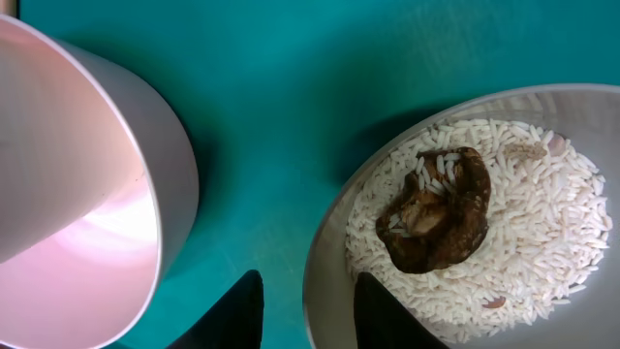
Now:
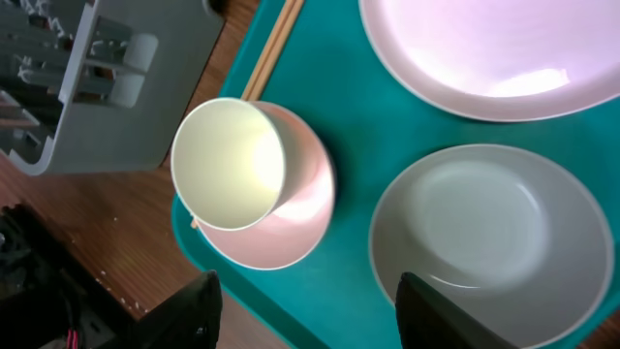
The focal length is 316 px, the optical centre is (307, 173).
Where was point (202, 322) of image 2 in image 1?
on the gripper
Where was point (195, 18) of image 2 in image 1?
out of view
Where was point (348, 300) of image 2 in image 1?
[277, 329]
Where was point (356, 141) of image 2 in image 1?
[211, 63]
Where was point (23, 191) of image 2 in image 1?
out of view
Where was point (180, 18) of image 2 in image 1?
out of view
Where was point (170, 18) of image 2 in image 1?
out of view
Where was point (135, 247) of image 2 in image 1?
out of view
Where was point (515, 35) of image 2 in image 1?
out of view
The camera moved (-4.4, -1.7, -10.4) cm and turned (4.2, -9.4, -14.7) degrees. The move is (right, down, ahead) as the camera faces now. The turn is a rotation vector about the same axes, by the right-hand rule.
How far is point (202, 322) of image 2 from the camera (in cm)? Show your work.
Match in image 1: it moves with the camera, so can't triangulate
Depth by eye ≈ 8.0 cm
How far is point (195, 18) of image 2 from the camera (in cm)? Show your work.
Match in image 1: out of view, so can't triangulate
Depth by eye ≈ 24.7 cm
